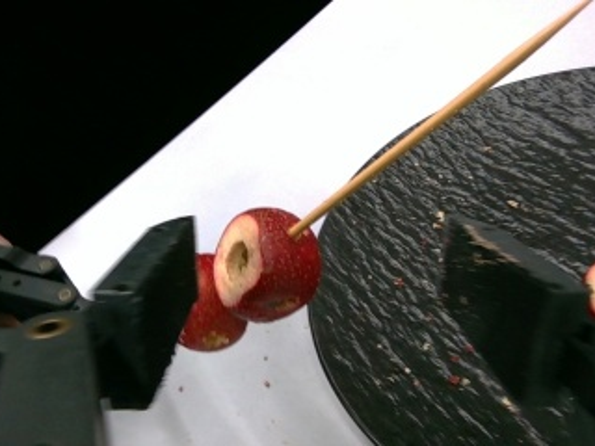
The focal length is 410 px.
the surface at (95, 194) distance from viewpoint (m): 0.965
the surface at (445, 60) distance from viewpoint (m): 0.318
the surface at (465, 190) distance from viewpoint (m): 0.207
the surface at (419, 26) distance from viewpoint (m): 0.375
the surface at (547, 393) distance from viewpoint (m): 0.073
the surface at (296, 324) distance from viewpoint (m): 0.220
